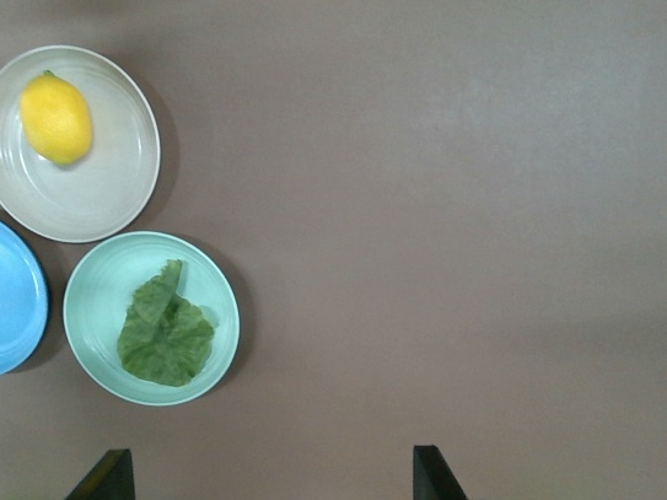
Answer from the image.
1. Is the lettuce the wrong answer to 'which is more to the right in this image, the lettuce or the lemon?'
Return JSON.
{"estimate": "no"}
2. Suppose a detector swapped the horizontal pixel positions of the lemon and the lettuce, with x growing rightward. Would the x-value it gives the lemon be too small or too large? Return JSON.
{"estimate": "too large"}
